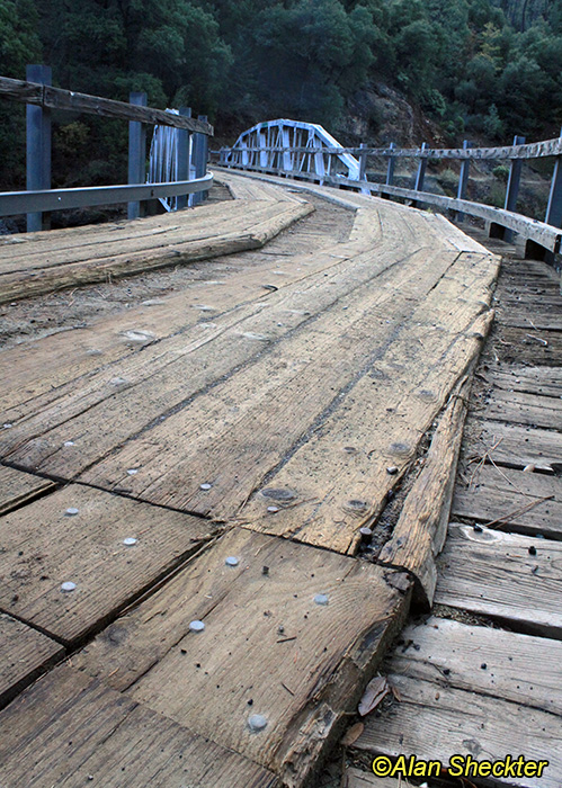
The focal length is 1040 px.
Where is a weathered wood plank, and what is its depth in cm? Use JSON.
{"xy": [261, 406], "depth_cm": 356.9}
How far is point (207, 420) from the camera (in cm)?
344.2
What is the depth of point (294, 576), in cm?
270.2
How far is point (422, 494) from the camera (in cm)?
305.9
